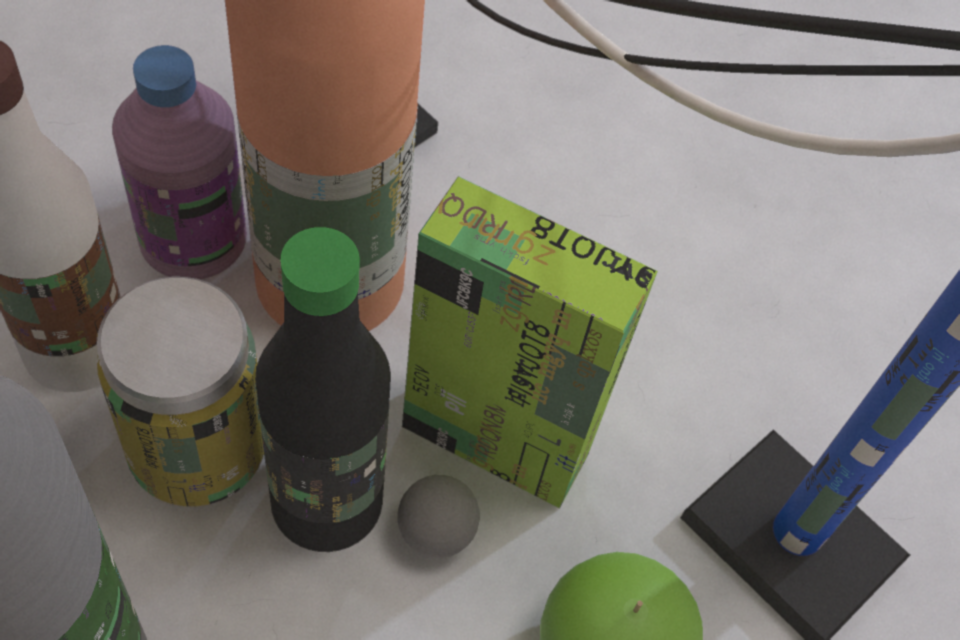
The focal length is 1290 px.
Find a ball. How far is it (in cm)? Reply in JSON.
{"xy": [438, 516], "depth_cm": 64.5}
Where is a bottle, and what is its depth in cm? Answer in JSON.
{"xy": [323, 399], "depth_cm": 54.2}
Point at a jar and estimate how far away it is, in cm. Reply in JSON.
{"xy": [182, 389], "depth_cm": 58.2}
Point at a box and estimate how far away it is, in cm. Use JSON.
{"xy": [516, 338], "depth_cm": 58.2}
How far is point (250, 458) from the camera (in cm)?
66.6
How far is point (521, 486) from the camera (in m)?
0.699
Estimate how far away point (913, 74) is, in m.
0.451
